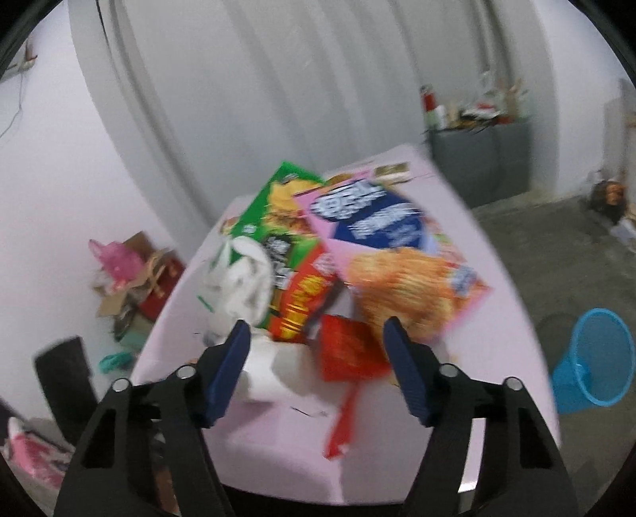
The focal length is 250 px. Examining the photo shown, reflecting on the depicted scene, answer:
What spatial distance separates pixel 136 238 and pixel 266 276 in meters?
1.255

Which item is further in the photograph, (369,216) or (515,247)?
(515,247)

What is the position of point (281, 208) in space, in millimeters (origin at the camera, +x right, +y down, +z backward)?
(-39, -64, -276)

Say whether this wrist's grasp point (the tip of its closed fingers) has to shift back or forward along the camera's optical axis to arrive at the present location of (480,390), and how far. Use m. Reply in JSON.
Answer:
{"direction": "back", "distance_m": 0.065}

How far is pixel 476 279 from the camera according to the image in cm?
21.4

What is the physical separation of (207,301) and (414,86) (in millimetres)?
1130

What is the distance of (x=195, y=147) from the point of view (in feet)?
3.257

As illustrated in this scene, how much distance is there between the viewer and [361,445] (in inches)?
6.45

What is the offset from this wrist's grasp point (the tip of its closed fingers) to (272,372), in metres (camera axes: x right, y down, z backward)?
(-0.039, 0.060, -0.074)

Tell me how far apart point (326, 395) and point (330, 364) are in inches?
1.44

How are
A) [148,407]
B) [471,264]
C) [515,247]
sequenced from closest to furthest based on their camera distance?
1. [148,407]
2. [471,264]
3. [515,247]

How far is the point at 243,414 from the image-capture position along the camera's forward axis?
0.221 metres

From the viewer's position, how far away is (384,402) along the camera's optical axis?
18.7cm

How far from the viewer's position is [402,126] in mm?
931

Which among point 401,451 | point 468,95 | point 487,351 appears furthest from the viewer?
point 468,95

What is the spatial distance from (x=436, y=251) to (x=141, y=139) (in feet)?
4.543

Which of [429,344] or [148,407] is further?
[429,344]

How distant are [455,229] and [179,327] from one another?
1.551 ft

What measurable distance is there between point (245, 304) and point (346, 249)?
11.3 centimetres

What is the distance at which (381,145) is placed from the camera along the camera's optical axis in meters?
1.007

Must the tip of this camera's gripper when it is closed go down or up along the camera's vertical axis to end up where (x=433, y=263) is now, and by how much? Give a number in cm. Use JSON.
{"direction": "up", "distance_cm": 3.7}

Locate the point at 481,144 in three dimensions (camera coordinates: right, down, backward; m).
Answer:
(0.723, -0.520, -0.781)

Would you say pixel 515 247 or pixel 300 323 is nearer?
pixel 300 323

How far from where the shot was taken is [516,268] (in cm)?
69.4

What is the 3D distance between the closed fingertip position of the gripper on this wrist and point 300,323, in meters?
0.106

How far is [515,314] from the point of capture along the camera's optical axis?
18.7 centimetres

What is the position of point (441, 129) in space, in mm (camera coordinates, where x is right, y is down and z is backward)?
(551, -588, -842)
